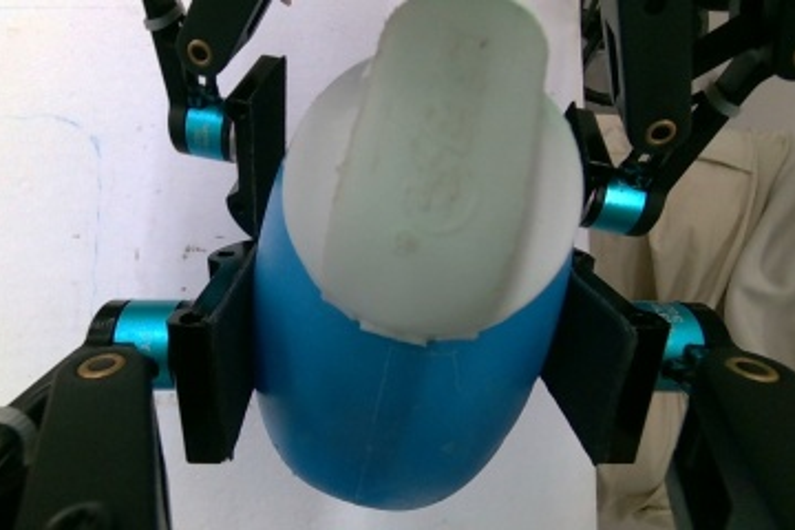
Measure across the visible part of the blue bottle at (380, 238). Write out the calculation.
Physical size ≈ 5.3 cm
Edges: (267, 209), (564, 287)
Size in pixels = √((564 - 267)² + (287 - 209)²) = 307 px
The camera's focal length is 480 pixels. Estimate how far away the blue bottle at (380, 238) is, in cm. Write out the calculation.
Depth = focal length · physical size / size in pixels = 480 · 5.3 / 307 = 8.3 cm
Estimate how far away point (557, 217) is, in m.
0.076
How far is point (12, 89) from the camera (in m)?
0.298
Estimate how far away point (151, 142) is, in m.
0.295
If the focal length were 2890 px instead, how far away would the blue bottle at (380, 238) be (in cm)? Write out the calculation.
Depth = focal length · physical size / size in pixels = 2890 · 5.3 / 307 = 49.9 cm
